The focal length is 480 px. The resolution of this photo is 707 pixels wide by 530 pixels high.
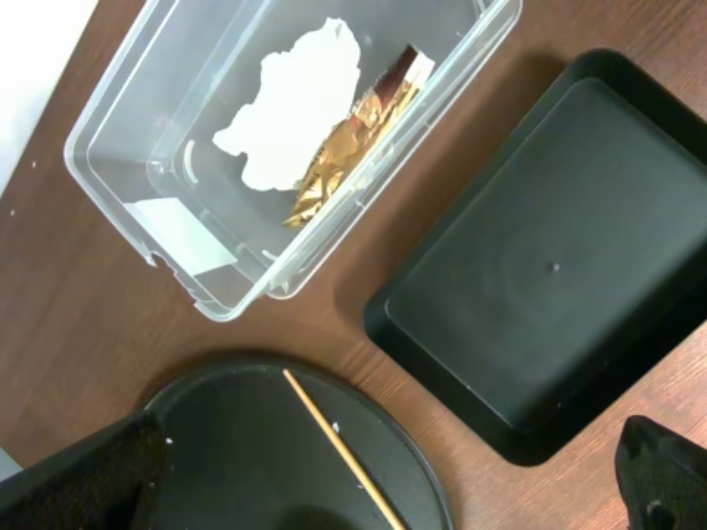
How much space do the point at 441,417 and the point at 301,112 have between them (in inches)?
11.24

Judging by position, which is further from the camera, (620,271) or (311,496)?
(311,496)

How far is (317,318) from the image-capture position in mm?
447

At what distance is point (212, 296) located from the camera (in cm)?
35.1

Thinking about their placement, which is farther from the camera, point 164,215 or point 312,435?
point 312,435

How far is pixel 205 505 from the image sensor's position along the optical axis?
0.52 m

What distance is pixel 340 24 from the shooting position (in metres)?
0.34

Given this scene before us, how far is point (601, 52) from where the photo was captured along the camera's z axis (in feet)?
1.05

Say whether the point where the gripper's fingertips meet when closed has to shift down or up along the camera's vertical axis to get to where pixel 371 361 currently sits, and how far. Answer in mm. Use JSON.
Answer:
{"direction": "down", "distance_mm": 53}

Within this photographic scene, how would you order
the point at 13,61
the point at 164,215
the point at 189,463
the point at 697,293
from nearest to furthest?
the point at 697,293 < the point at 164,215 < the point at 13,61 < the point at 189,463

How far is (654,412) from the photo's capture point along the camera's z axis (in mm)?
369

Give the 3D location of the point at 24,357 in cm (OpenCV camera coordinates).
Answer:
(-37.3, 10.5, 56.8)

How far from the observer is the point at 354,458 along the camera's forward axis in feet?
1.49

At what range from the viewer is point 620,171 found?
1.140 feet

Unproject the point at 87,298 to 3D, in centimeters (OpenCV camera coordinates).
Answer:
(-28.1, 3.5, 52.6)

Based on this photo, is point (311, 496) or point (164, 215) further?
point (311, 496)

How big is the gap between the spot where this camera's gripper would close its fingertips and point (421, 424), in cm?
35.9

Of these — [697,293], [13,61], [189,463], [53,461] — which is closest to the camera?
[53,461]

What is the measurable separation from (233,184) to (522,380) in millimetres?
310

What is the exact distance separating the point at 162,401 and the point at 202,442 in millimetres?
59

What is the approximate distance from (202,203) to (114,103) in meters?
0.12

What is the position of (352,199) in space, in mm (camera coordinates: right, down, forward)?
(0, -51, 370)

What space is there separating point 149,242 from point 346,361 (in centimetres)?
19.6

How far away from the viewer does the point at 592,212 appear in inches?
14.10

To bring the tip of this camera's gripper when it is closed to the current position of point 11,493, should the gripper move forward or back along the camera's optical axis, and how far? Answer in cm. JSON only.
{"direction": "back", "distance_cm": 3.0}

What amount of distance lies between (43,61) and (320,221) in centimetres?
35.0

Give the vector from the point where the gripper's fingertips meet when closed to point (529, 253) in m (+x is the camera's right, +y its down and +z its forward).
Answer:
(0.136, -0.043, 0.283)
